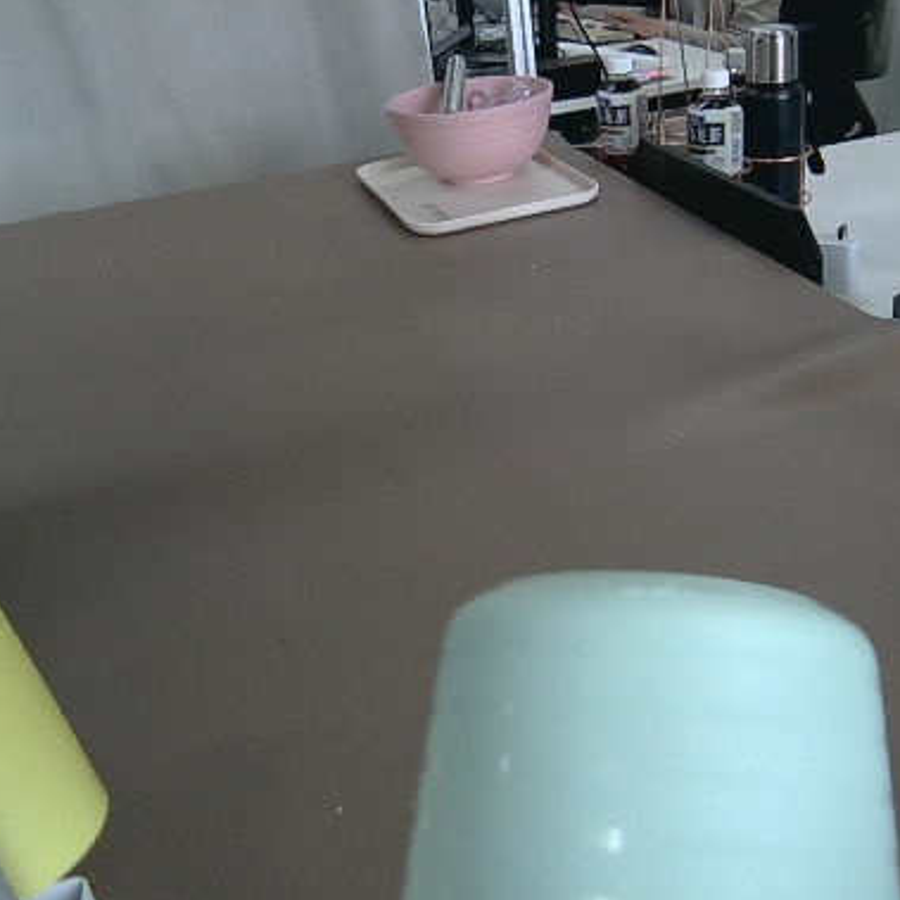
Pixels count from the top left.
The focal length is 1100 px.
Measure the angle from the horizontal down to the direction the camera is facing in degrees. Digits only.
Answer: 29
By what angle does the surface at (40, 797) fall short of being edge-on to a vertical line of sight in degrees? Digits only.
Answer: 16
